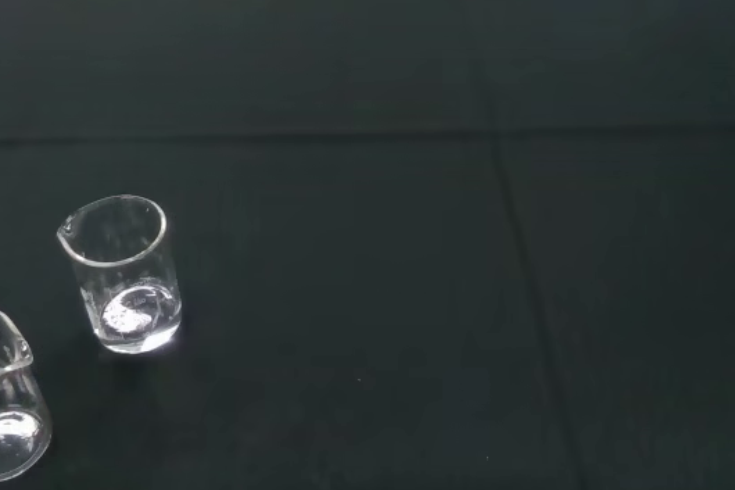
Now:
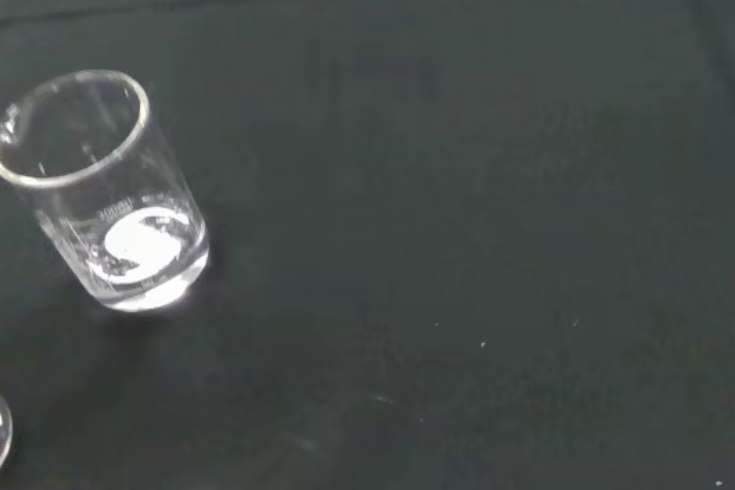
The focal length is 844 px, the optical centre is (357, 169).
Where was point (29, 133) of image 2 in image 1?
[82, 230]
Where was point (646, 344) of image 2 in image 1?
[453, 384]
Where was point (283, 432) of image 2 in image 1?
[233, 430]
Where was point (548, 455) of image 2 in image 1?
[392, 445]
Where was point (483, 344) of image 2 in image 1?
[358, 382]
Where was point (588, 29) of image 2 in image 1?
[433, 188]
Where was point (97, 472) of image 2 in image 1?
[111, 453]
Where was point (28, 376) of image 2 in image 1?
[57, 394]
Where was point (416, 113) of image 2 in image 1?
[320, 234]
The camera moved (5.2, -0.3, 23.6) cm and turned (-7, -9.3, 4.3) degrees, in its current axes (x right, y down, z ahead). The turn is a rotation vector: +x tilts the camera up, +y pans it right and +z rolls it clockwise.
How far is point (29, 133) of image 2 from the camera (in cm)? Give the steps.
Match in image 1: (82, 230)
Lens distortion: small
Corrected for the turn = (82, 230) rotated by (7, 9.3, -4.3) degrees = (229, 141)
Shift in x = 229 - 29 = 200 px
Pixels from centre = 229 - 357 = -128 px
Depth = (focal length * move right - pixels from centre * move ahead) / shift = (844 * 5.2 - (-128) * 23.6) / 200 = (4388.8 - (-3020.8)) / 200 = 7409.6 / 200 = 37.0 cm
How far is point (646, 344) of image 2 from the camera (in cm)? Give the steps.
Match in image 1: (453, 384)
Lens distortion: small
Corrected for the turn = (453, 384) rotated by (7, 9.3, -4.3) degrees = (604, 269)
Shift in y = 269 - 344 = -75 px
Pixels from centre = 269 - 169 = 100 px
Depth = (focal length * move down - pixels from centre * move ahead) / shift = (844 * (-0.3) - 100 * 23.6) / (-75) = (-253.2 - 2360) / (-75) = -2613.2 / (-75) = 34.8 cm
